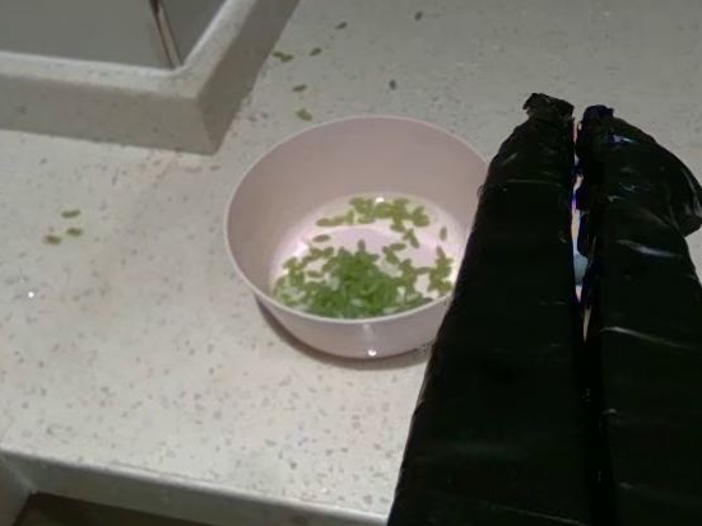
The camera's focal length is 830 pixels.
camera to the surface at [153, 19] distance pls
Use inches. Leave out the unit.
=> 16.5
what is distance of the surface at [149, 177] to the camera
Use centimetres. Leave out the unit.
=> 45.5
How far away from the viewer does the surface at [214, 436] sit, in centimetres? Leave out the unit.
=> 35.6
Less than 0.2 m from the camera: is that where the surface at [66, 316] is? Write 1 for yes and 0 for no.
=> 0
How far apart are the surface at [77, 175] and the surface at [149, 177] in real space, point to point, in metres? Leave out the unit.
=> 0.038
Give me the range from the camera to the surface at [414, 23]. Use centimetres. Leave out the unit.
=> 52.2
